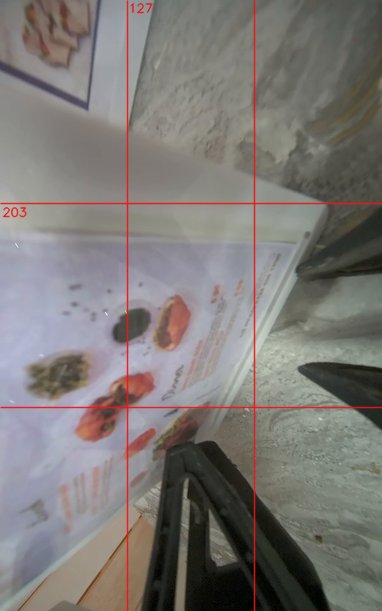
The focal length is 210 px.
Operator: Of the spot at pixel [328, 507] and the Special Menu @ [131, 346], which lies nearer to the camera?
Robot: The Special Menu @ [131, 346] is nearer the lens.
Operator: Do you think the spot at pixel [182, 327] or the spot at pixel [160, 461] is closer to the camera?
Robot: Should be the spot at pixel [182, 327].
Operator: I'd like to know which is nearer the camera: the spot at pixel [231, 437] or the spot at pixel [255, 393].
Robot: Closer: the spot at pixel [255, 393]
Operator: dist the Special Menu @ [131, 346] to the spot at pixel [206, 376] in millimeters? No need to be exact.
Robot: My estimate is 52 millimetres.
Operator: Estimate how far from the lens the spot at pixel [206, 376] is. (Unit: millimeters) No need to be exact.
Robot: That's 110 millimetres.
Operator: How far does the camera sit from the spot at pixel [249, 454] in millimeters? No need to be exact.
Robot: 164 millimetres.
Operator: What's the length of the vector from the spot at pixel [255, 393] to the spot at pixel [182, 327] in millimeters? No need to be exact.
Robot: Approximately 88 millimetres.
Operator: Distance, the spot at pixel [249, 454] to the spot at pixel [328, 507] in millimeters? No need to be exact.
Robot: Around 54 millimetres, point to point.
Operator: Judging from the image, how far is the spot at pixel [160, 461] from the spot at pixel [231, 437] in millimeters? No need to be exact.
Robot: My estimate is 58 millimetres.
